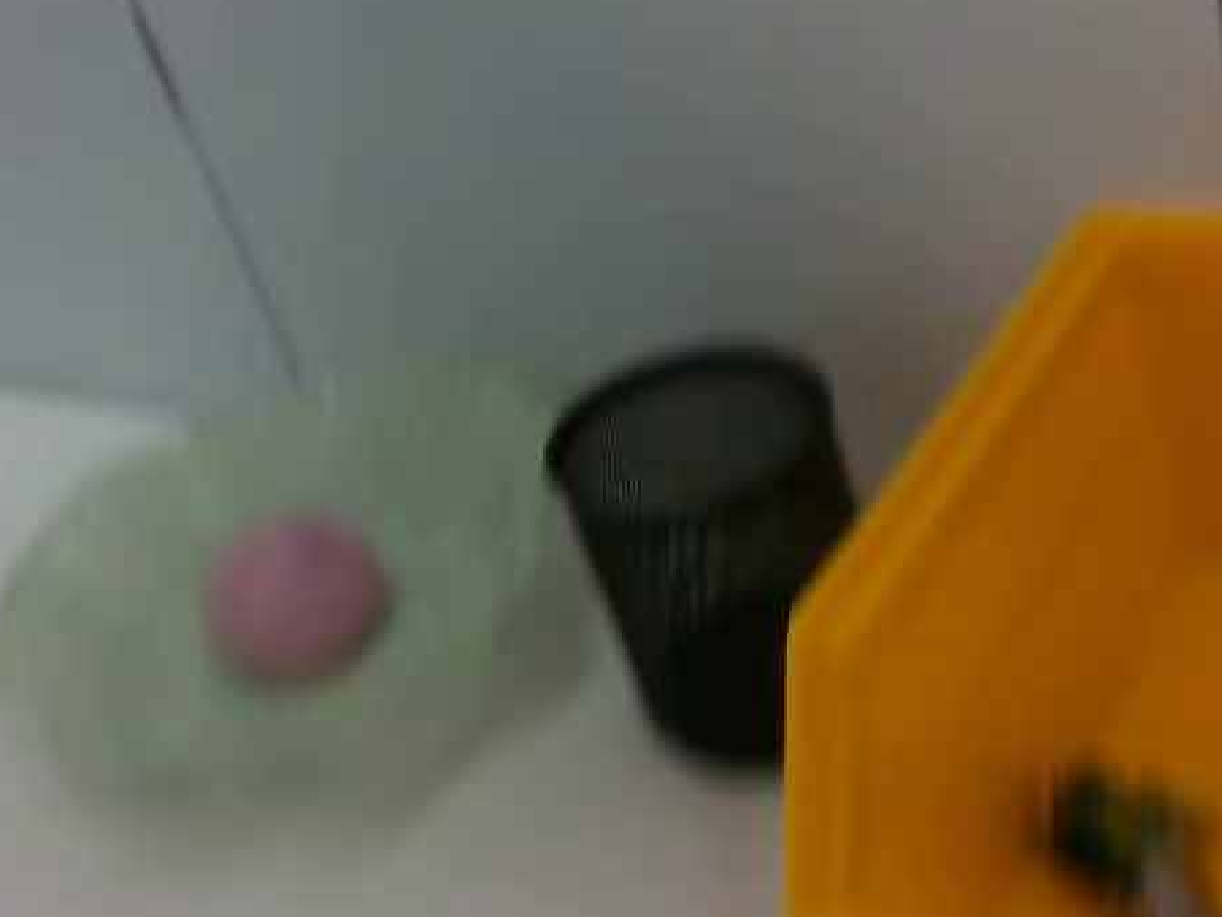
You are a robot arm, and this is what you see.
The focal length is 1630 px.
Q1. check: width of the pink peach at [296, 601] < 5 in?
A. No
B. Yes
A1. B

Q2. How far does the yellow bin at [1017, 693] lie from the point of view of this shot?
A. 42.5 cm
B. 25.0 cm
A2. A

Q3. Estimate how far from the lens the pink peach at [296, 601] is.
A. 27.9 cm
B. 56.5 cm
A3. B

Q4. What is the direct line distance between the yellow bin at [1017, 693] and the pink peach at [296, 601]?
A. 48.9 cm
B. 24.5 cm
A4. B

